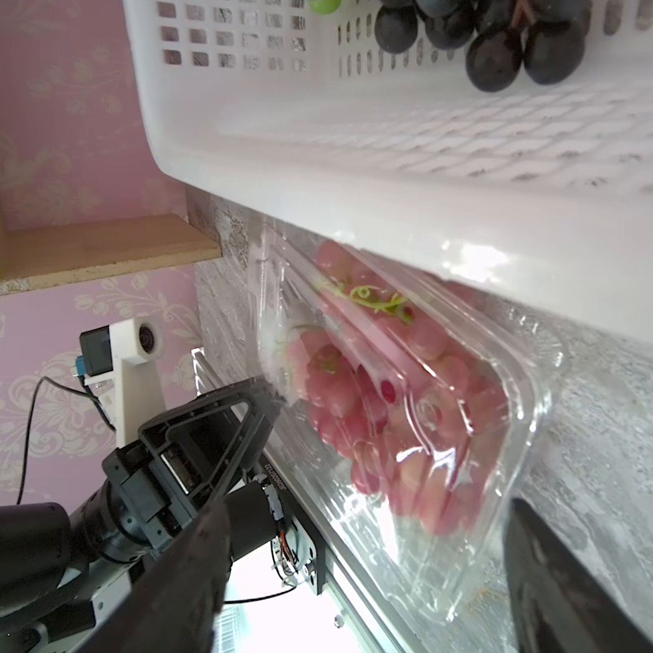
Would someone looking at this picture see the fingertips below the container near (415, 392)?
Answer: Yep
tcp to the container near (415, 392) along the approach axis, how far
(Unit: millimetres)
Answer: 95mm
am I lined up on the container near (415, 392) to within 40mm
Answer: Nope
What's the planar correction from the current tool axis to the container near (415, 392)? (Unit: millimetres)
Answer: Right 25mm, down 44mm
